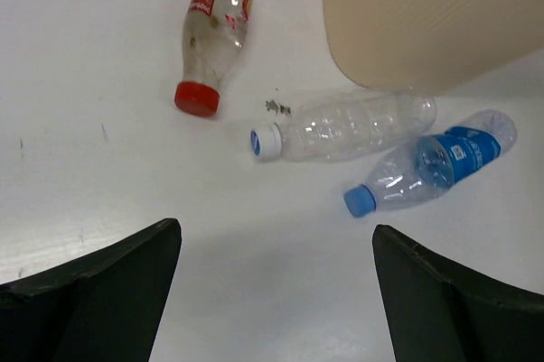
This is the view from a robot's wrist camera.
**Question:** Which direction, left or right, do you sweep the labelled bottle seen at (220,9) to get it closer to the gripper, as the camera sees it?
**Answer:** right

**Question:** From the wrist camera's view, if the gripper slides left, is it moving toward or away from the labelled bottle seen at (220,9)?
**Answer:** toward

